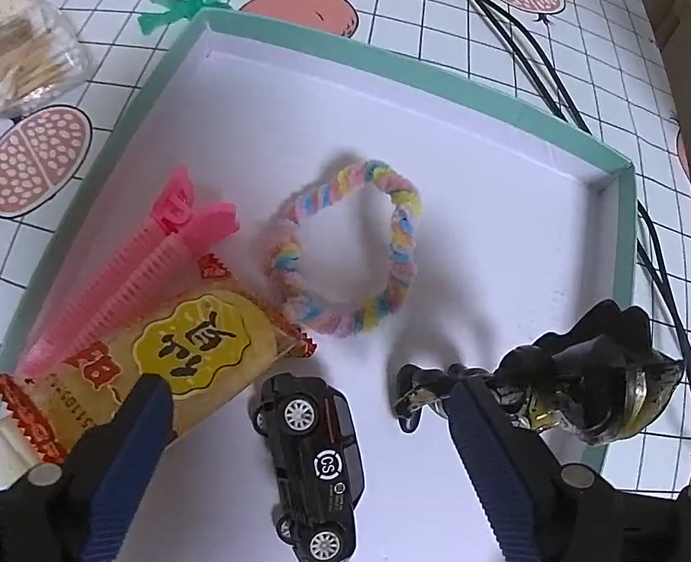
estimated 3D distance, the spot at (234, 342) to the glossy black toy car located at (315, 474): 5 centimeters
estimated 3D distance, the green-rimmed cardboard tray located at (615, 207) to the spot at (448, 78): 10 centimeters
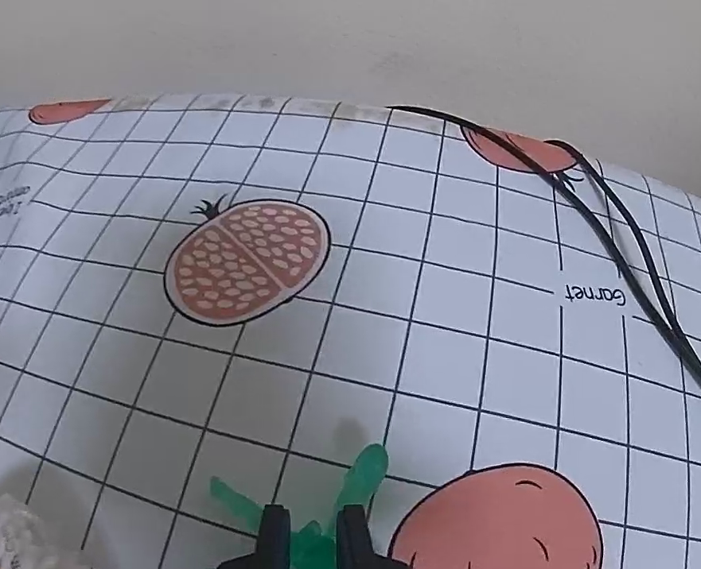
estimated 3D distance, the spot at (408, 464) to the small green plastic clip located at (314, 530): 4 centimeters
estimated 3D distance, the spot at (111, 500) to the spot at (125, 226): 13 centimeters
